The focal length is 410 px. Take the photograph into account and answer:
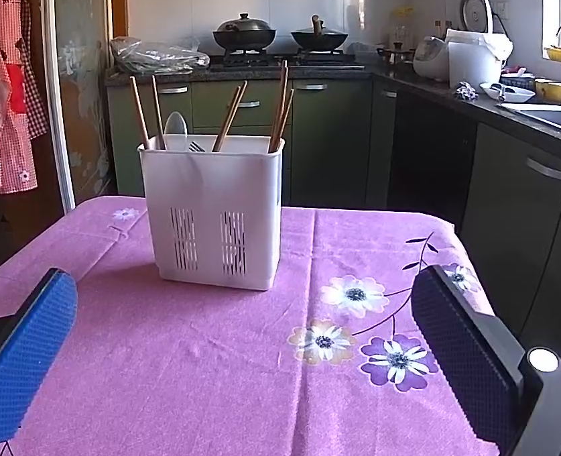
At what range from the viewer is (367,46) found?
7.211 feet

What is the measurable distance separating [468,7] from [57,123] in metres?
1.737

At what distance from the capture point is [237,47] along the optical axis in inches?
74.98

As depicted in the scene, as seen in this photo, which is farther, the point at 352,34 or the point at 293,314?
the point at 352,34

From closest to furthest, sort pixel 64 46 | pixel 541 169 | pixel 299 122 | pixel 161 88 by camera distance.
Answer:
pixel 541 169
pixel 64 46
pixel 161 88
pixel 299 122

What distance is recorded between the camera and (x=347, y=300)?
436mm

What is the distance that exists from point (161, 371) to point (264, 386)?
90 millimetres

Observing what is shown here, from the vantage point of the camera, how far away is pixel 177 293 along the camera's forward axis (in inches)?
17.45

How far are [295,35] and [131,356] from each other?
196.8cm

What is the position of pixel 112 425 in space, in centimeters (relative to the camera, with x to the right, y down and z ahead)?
(-12.4, 15.9, 27.8)

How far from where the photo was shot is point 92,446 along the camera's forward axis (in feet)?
0.842

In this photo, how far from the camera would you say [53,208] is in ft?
4.371

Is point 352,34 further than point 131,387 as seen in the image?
Yes

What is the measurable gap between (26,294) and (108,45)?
176.2 cm

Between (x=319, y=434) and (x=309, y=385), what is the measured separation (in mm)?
51

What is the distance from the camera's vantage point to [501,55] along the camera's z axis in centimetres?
122.0

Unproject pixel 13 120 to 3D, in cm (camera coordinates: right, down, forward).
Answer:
(-86.3, -32.3, 110.4)

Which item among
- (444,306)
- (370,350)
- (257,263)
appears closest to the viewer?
(444,306)

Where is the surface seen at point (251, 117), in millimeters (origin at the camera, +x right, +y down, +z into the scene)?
(-131, -511, 1861)

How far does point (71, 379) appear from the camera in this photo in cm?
31.3

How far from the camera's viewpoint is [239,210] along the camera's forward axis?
40.4cm

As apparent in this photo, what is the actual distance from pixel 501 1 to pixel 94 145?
6.439 feet

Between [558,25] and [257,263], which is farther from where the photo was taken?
[558,25]
